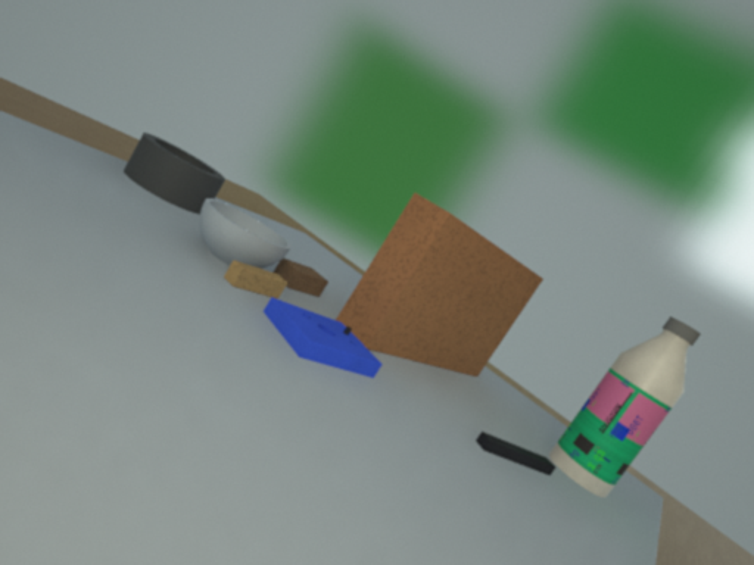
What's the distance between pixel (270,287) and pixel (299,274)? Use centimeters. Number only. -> 8
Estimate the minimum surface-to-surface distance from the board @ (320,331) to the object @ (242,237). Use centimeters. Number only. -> 7
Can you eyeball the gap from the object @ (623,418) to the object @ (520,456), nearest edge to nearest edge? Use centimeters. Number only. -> 4
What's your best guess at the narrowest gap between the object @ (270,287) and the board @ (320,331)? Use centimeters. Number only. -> 4
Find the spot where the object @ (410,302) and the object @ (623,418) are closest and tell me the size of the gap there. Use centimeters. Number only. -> 14
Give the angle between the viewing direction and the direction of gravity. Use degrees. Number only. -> 82
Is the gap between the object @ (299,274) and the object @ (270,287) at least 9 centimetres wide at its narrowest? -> no
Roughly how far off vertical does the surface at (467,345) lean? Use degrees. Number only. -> 0
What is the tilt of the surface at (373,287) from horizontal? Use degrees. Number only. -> 90
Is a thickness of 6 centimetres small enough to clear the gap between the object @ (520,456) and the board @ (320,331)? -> yes
